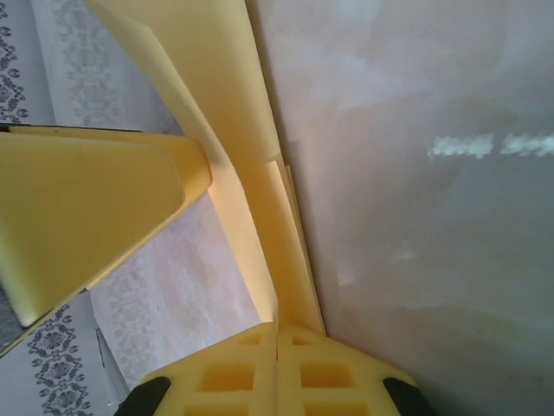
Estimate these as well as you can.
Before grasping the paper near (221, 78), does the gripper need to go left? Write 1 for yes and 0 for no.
1
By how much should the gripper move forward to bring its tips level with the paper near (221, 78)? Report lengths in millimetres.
25 millimetres.
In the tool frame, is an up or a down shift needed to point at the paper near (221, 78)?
Up.
